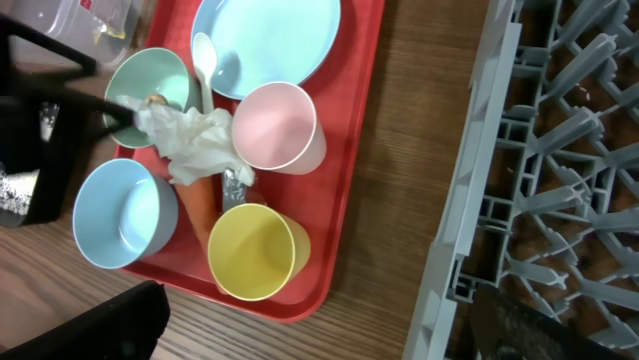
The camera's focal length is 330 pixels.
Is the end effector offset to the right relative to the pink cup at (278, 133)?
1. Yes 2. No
1. Yes
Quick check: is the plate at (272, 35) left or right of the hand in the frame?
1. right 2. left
2. left
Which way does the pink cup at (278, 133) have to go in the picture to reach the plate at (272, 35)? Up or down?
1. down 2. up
2. up
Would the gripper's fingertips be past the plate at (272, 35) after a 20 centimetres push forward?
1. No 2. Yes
1. No
